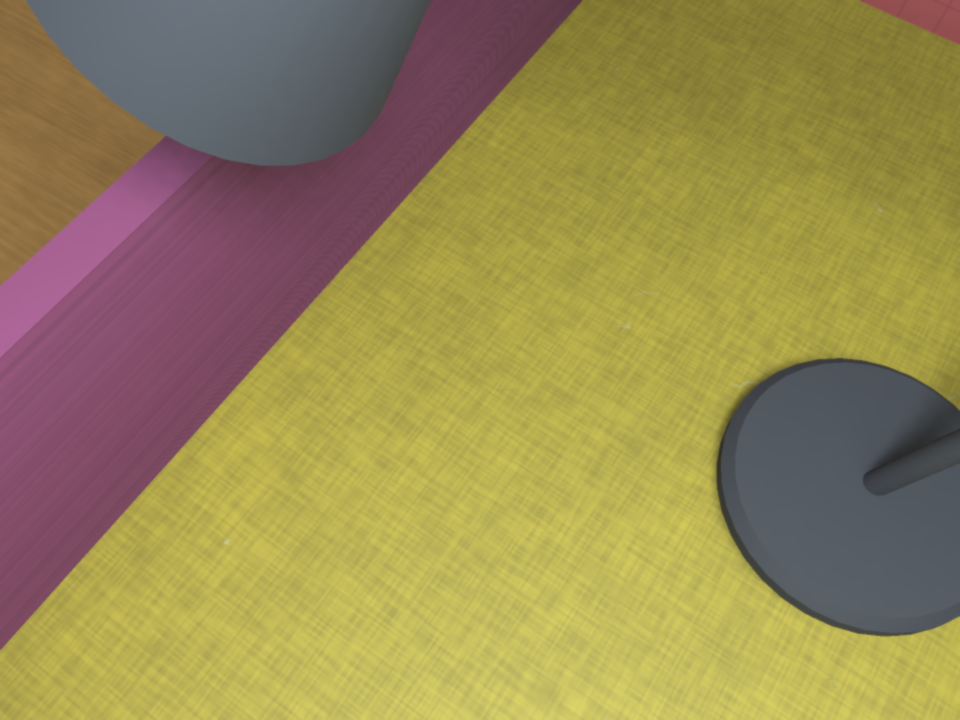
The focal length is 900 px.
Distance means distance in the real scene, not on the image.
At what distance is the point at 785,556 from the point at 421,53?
10.85 inches

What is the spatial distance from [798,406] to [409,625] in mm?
200

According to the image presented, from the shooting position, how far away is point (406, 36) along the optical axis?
0.203 meters

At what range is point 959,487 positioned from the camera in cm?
39.6

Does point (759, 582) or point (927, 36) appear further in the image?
point (927, 36)

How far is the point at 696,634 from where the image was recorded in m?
0.382

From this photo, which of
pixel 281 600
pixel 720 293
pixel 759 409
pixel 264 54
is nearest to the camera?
pixel 264 54

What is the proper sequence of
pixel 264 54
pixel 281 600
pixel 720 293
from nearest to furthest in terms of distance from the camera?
pixel 264 54
pixel 281 600
pixel 720 293

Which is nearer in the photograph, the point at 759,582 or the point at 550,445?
the point at 759,582

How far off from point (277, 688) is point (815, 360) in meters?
0.284

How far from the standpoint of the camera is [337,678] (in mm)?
370

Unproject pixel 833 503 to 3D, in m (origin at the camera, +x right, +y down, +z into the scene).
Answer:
(0.154, 0.062, 0.391)

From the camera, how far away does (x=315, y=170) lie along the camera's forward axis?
0.389m

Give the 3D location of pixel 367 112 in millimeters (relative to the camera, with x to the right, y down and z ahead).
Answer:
(-27, -60, 220)

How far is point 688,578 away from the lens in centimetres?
39.3

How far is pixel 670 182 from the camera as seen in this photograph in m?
0.494

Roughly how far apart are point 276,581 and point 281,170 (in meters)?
0.174

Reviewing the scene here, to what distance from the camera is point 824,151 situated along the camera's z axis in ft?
1.661

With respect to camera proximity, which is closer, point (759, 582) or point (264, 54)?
point (264, 54)

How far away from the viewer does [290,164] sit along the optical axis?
0.702 ft

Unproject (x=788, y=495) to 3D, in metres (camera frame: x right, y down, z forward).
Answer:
(0.134, 0.059, 0.393)

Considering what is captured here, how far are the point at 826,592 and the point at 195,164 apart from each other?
0.986ft

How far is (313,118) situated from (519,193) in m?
0.293
